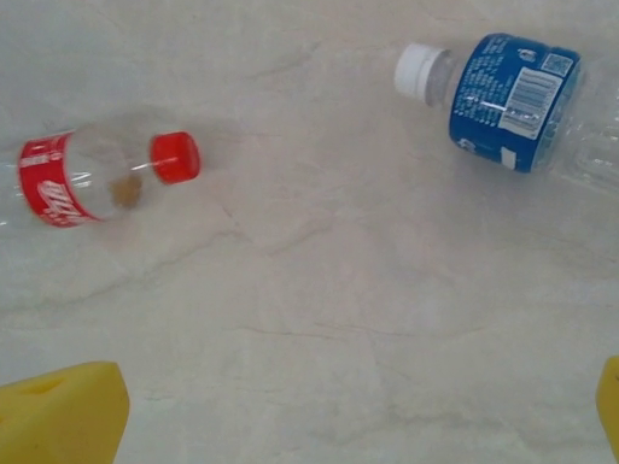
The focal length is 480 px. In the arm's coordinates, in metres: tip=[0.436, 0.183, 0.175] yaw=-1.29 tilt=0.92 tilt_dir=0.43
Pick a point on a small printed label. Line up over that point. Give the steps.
Small printed label: pixel (46, 186)
Where the gripper would land: (422, 413)
Gap right in the picture ≈ -0.201 m
Gap up in the picture ≈ 0.119 m
Picture right, in the arm's axes = (cos(yaw), sin(yaw)) = (cos(-1.29), sin(-1.29)) = (0.277, -0.961)
Picture up, in the arm's axes = (-sin(yaw), cos(yaw)) = (0.961, 0.277)
Move = gap right × picture right + gap up × picture up = -0.201 × (0.277, -0.961) + 0.119 × (0.961, 0.277) = (0.059, 0.226) m
Target = tip + move = (0.436, 0.183) + (0.059, 0.226) = (0.495, 0.409) m
Length of the move = √(0.059² + 0.226²) = 0.234 m
Lined up to begin with (within 0.02 m)? 0.234 ≥ 0.02, so no
